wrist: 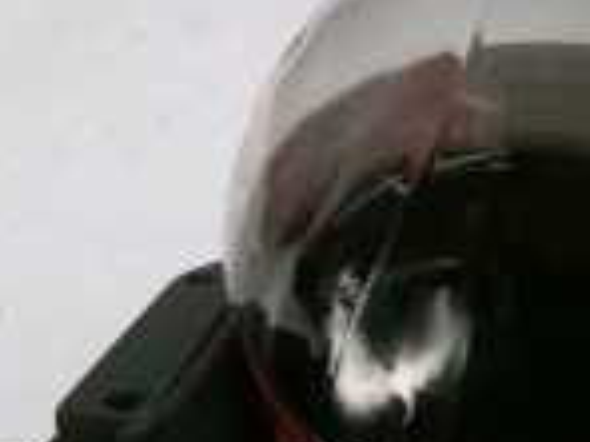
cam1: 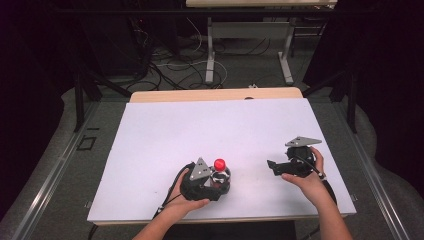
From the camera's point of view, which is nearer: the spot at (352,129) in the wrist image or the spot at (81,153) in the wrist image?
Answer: the spot at (352,129) in the wrist image
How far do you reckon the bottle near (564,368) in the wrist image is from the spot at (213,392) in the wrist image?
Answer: approx. 1.4 inches
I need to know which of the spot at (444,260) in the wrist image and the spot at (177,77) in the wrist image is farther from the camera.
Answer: the spot at (177,77) in the wrist image
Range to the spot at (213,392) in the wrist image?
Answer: approx. 3.4 inches
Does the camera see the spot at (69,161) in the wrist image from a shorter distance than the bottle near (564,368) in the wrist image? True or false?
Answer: false
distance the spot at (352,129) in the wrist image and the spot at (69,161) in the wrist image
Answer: approx. 7.0 inches
